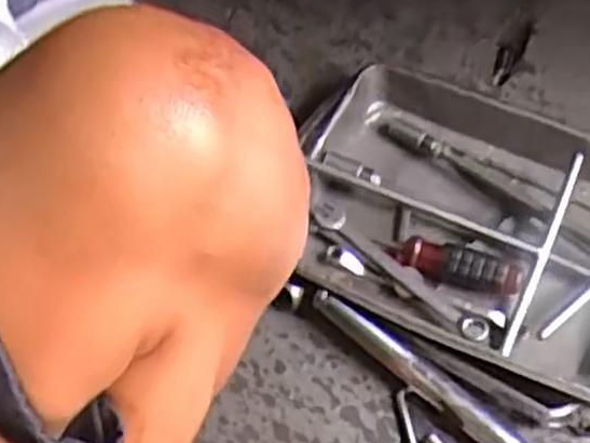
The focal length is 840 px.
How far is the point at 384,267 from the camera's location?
2.414ft

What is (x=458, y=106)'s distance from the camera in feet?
2.618

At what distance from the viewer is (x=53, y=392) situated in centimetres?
33.0

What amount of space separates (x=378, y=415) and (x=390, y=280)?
0.118 metres

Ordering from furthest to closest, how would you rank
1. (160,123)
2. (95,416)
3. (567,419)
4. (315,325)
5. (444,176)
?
(444,176) > (315,325) > (567,419) > (95,416) > (160,123)

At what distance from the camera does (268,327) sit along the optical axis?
0.725 m

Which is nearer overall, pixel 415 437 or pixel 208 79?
pixel 208 79

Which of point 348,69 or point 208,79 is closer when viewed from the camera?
point 208,79

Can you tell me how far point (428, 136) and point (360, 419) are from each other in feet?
0.909

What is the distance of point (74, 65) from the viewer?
0.887ft

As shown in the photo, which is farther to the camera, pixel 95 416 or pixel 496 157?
pixel 496 157

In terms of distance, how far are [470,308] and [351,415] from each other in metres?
0.134

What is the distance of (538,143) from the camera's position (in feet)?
2.574

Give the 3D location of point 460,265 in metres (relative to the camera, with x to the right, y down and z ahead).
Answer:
(0.139, 0.037, 0.711)

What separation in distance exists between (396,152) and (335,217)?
4.37 inches

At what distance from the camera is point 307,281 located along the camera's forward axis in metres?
0.700

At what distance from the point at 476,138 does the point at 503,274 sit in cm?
17.1

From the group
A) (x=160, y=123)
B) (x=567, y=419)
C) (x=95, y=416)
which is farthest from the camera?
(x=567, y=419)

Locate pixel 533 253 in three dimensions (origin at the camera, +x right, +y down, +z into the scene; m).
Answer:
(0.202, 0.027, 0.719)

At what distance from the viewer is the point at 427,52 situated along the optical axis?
3.265 feet

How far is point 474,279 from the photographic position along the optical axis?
0.708 metres

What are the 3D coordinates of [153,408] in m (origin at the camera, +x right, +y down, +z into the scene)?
(-0.057, 0.076, 0.339)

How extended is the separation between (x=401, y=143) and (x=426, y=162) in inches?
1.31
